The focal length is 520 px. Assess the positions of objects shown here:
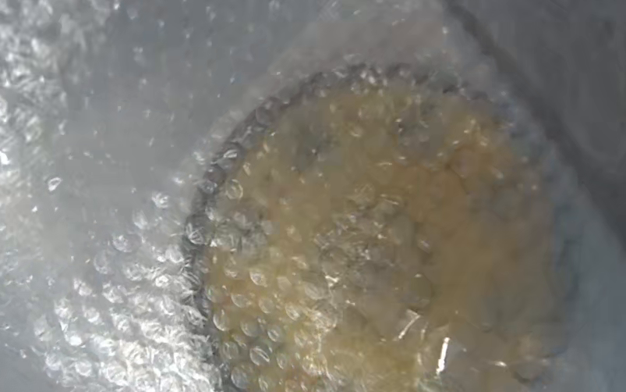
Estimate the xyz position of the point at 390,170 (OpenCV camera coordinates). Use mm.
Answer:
(31, -9, 225)

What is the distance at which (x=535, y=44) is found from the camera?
0.754ft

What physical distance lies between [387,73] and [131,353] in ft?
0.51

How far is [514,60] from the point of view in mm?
229

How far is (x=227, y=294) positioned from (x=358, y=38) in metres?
0.11

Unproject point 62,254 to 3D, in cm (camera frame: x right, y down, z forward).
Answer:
(-10.8, 2.4, 21.3)

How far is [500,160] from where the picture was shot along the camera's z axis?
0.23m

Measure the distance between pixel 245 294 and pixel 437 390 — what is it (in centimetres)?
9.1

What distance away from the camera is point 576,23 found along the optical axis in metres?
0.23

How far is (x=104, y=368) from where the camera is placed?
0.21 m

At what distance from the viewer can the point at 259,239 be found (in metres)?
0.22

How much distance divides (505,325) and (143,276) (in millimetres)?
155

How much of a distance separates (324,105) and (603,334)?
0.486 ft

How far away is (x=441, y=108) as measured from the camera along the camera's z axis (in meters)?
0.23

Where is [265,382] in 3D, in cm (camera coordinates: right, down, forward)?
(-2.1, 7.5, 22.1)

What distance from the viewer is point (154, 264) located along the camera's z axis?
0.22 metres

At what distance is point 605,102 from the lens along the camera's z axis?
0.23 metres

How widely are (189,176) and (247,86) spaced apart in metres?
0.04
